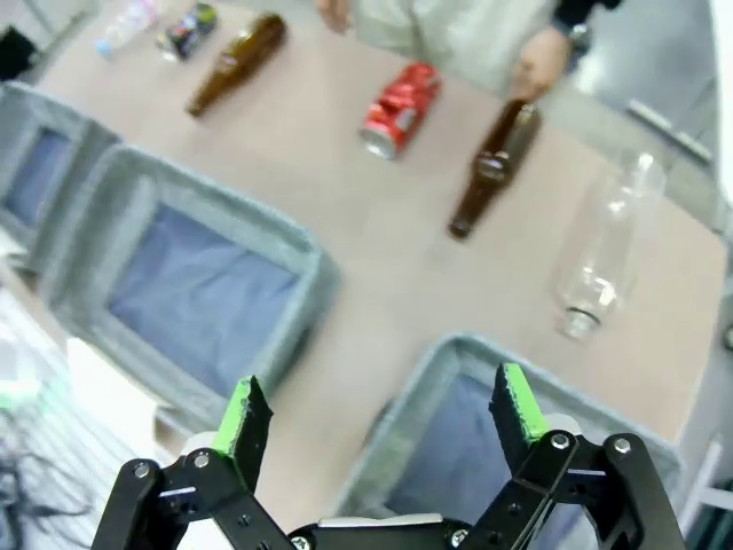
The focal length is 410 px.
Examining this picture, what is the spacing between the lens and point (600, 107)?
1.54 meters

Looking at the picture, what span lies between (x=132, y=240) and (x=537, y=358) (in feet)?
1.64

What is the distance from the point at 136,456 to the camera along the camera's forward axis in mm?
551

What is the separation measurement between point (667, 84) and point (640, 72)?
144 millimetres

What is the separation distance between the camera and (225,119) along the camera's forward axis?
20.35 inches

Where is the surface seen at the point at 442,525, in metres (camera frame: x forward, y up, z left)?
(0.075, -0.050, -0.016)

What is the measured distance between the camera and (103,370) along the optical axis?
0.36 metres

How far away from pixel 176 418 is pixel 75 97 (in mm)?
601

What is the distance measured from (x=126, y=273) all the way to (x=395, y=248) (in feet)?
1.09

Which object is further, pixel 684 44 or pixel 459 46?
pixel 684 44

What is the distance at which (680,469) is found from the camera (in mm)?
277

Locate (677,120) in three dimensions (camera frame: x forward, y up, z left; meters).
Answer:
(1.399, 0.730, -1.401)

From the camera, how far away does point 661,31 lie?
4.604 ft

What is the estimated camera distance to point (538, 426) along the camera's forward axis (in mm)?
102

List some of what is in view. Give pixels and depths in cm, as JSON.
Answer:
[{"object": "basket", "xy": [481, 447], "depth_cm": 39.6}, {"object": "black printed can", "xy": [187, 31], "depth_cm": 52.2}, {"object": "crushed red can", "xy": [401, 109], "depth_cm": 45.0}]

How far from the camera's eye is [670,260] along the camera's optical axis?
44.0 cm

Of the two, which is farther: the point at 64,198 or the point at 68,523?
the point at 68,523

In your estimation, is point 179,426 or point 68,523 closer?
point 179,426
